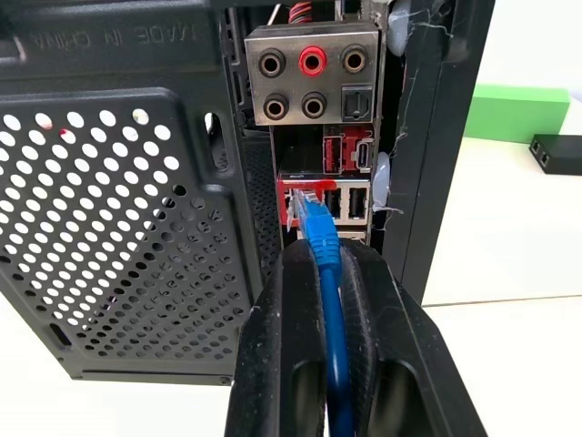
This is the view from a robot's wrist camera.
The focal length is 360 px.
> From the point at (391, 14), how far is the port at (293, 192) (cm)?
about 6.3 centimeters
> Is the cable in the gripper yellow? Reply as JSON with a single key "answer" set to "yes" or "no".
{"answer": "no"}
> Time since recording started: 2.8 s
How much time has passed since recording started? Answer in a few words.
2.8 s
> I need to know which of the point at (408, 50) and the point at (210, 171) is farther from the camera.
the point at (210, 171)
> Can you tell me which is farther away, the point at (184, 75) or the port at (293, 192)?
the port at (293, 192)
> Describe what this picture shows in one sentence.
A black gripper holds a blue ethernet cable with its plug up near the ports on the back of a black computer case, with a green block and a small black object on the white surface to the right.
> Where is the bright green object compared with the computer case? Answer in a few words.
To the right of it
